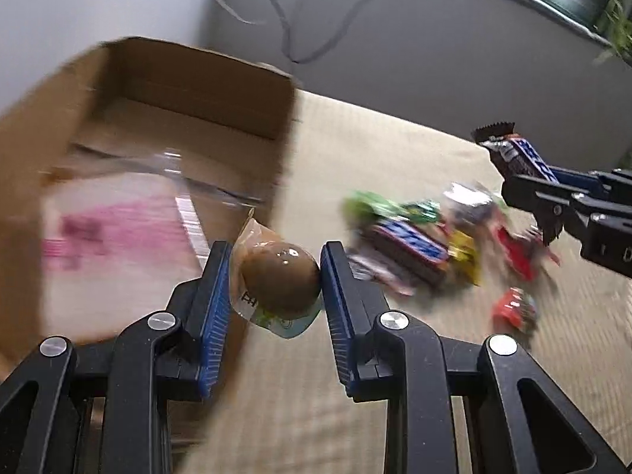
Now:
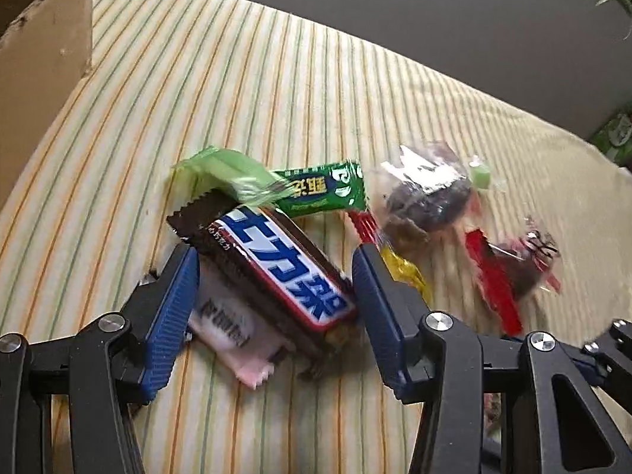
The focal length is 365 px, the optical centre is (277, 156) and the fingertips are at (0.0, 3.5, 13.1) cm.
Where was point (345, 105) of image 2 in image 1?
[422, 168]
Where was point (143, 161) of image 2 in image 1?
[322, 197]
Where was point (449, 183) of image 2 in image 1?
[484, 202]
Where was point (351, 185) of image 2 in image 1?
[432, 211]
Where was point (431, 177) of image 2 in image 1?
[471, 198]
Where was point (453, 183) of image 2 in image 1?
[487, 202]
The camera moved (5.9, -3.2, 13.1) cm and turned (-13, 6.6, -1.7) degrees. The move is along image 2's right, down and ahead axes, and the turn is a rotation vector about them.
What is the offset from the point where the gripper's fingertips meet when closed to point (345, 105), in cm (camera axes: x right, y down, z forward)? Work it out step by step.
Same point in image 1: (422, 168)
Lens distortion: too large to triangulate
Estimated depth ≈ 20.3 cm
Right of the camera = (x − centre x) × depth ÷ focal length = (345 − 277) × 20.3 ÷ 365 = 3.8 cm
Down from the camera = (y − centre y) × depth ÷ focal length = (105 − 156) × 20.3 ÷ 365 = -2.8 cm
From the fingertips = (right, down, depth) − fingertips = (3.8, -2.8, 20.3) − (0.0, 3.5, 13.1) = (3.8, -6.3, 7.2) cm
Between the fingers? no
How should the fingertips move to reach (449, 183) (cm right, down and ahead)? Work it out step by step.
Same point in image 1: (484, 202)
Lens distortion: too large to triangulate
Estimated depth ≈ 14.9 cm
Right of the camera ≈ 7.7 cm
Down from the camera ≈ 1.2 cm
From the fingertips = (right, down, depth) − fingertips = (7.7, 1.2, 14.9) − (0.0, 3.5, 13.1) = (7.7, -2.3, 1.8) cm
Between the fingers? no
